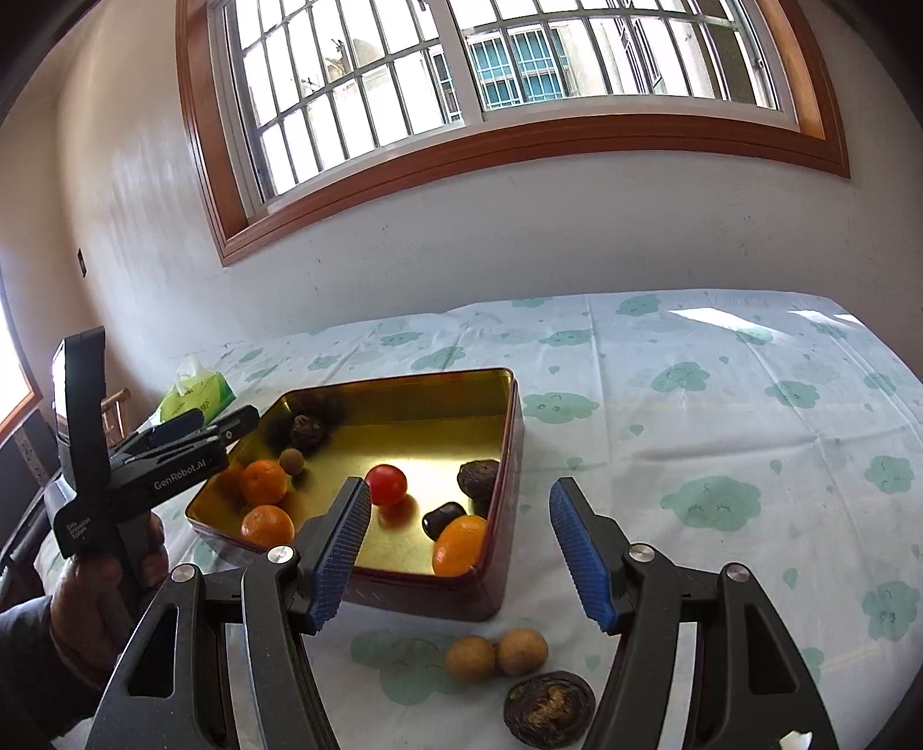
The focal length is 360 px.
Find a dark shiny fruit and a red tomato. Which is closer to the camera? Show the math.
Dark shiny fruit: pixel (437, 519), depth ≈ 19.8 cm
Red tomato: pixel (386, 480), depth ≈ 23.3 cm
Compare the depths: 19.8 < 23.3
Closer: dark shiny fruit
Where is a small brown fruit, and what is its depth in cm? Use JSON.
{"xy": [469, 657], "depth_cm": 12.4}
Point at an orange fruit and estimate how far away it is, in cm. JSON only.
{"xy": [456, 550], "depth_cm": 16.5}
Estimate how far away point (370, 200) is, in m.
0.607
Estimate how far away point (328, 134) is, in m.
0.748
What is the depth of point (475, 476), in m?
0.216
